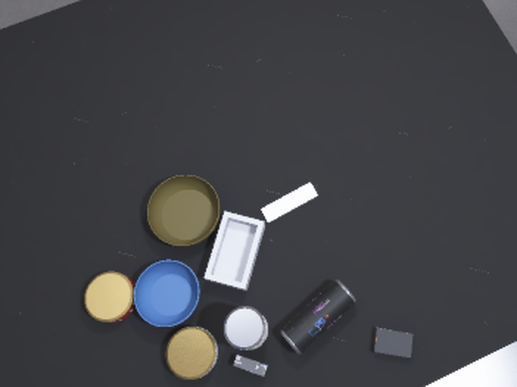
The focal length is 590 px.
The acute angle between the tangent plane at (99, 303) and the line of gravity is 90°.
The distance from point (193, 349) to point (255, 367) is 109 millimeters.
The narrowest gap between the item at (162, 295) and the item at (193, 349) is 10 millimeters.
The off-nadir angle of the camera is 15°.
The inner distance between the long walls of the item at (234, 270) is 56 millimeters.
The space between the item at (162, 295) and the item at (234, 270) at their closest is 12 millimeters.
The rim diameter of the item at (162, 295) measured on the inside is 109 millimeters.
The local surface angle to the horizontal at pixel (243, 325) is 0°.
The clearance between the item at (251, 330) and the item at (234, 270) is 34 millimeters.
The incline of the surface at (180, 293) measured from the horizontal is 0°.
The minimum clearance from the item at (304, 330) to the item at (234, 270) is 91 millimeters.
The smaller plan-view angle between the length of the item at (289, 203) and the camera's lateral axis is 28°.
